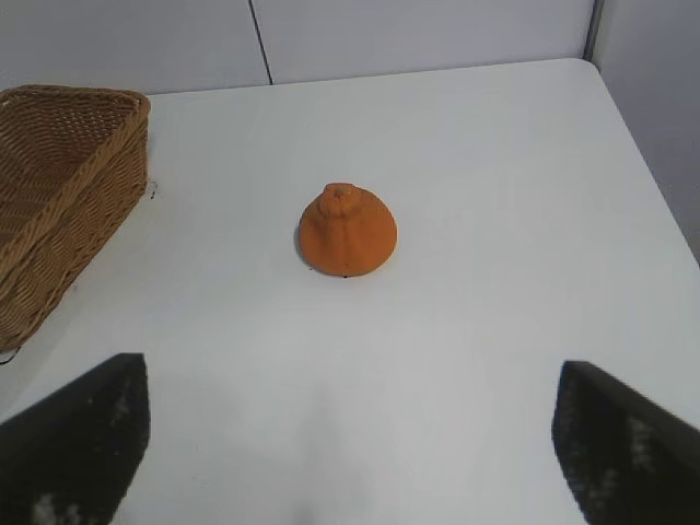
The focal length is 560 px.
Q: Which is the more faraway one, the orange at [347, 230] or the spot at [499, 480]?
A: The orange at [347, 230]
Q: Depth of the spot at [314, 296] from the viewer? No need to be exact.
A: ~0.51 metres
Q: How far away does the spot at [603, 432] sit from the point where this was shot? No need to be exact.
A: ~0.10 metres
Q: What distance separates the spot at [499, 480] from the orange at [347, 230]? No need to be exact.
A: ~0.23 metres
